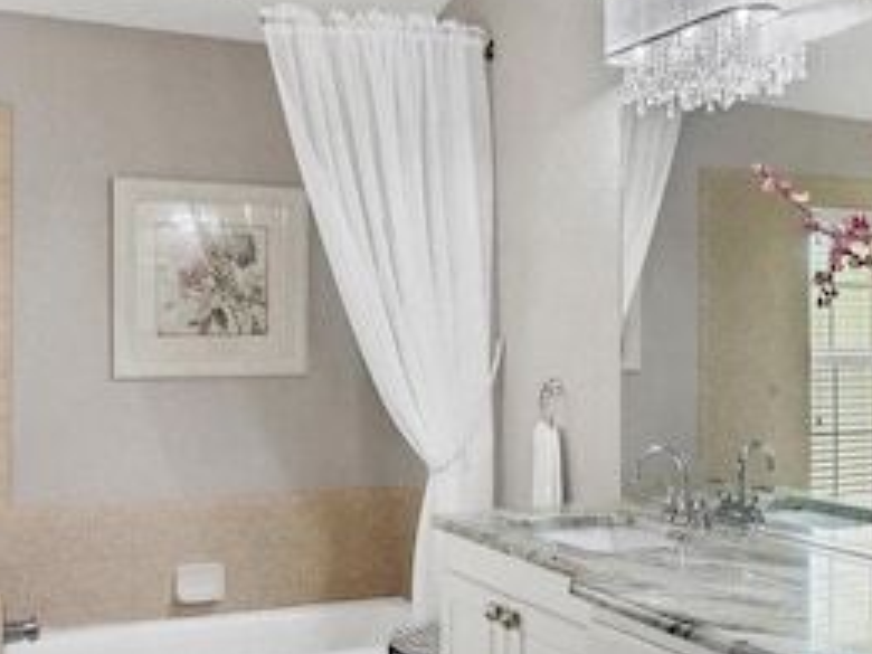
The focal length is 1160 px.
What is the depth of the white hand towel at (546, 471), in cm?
350.2
